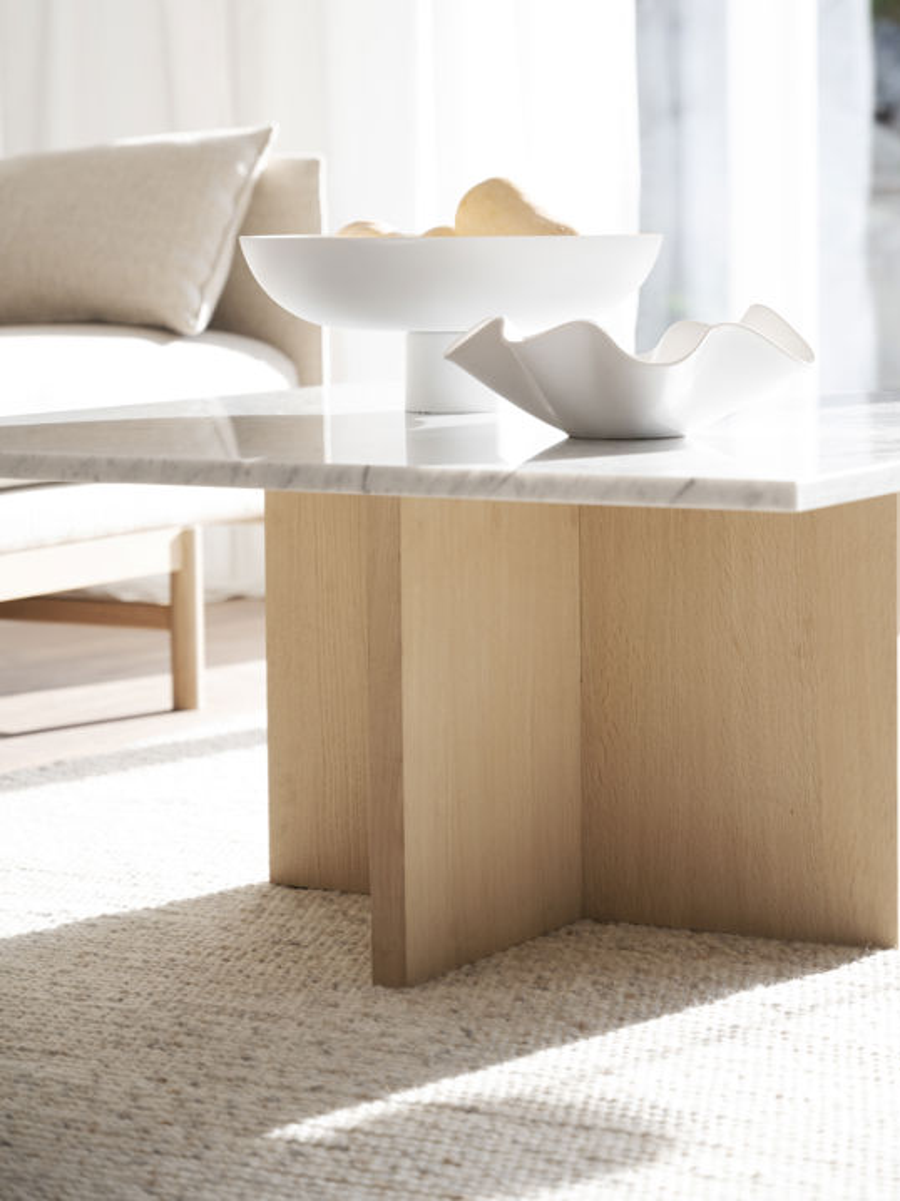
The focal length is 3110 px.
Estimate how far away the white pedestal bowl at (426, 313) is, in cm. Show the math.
Endpoints: (242, 255), (657, 255)
Physical size ≈ 35.5 cm
Apparent size = 657 - 242 = 415 px
Depth = focal length × physical size / apparent size = 3110 × 35.5 / 415 = 266.0 cm
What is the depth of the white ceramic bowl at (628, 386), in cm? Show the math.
Endpoints: (467, 374), (814, 355)
Physical size ≈ 26.0 cm
Apparent size = √((814 - 467)² + (374 - 355)²) = 348 px
Depth = focal length × physical size / apparent size = 3110 × 26.0 / 348 = 232.4 cm
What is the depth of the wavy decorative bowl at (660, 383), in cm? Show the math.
Endpoints: (461, 369), (812, 351)
Physical size ≈ 26.3 cm
Apparent size = √((812 - 461)² + (369 - 351)²) = 351 px
Depth = focal length × physical size / apparent size = 3110 × 26.3 / 351 = 233.0 cm
